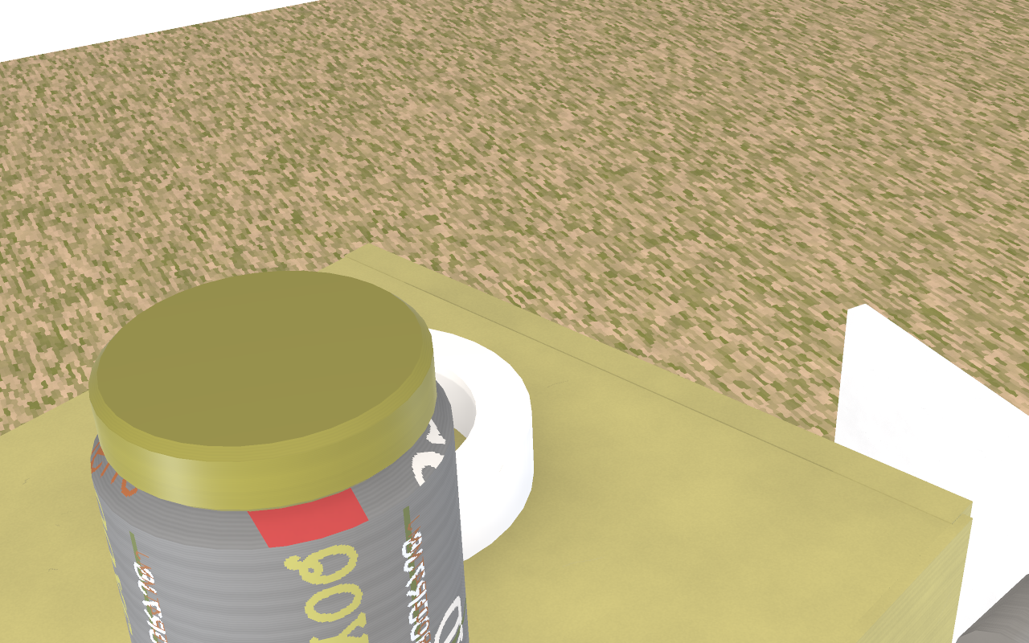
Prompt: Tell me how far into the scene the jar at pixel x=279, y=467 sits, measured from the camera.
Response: 10.2 inches

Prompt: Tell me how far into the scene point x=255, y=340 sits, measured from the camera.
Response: 11.4 inches

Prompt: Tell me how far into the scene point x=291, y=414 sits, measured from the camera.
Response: 10.5 inches

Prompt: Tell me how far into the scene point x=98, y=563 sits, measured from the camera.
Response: 17.4 inches

